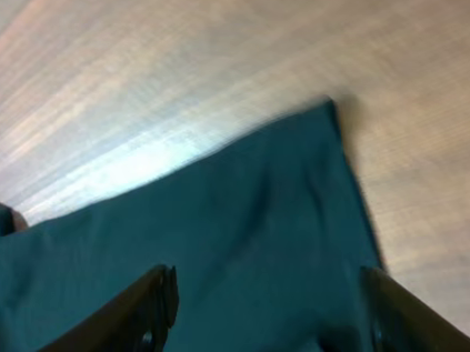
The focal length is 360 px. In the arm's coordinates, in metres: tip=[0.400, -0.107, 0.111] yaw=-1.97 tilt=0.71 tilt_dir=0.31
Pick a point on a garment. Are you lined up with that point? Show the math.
Garment: at (251, 219)
Spot straight below the gripper: (373, 231)
Gap right in the image ~ -0.081 m
Gap up in the image ~ 0.003 m
Image right, in the arm's axes = (cos(yaw), sin(yaw)) = (cos(-1.97), sin(-1.97)) = (-0.389, -0.921)
Image up, in the arm's axes = (-sin(yaw), cos(yaw)) = (0.921, -0.389)
Move = gap right * image right + gap up * image up = -0.081 * (-0.389, -0.921) + 0.003 * (0.921, -0.389) = (0.034, 0.073) m
Goal = tip + move = (0.400, -0.107) + (0.034, 0.073) = (0.434, -0.034) m
Length of the move = sqrt(0.034**2 + 0.073**2) = 0.081 m
Lined up (within 0.02 m)? 0.081 >= 0.02, so no
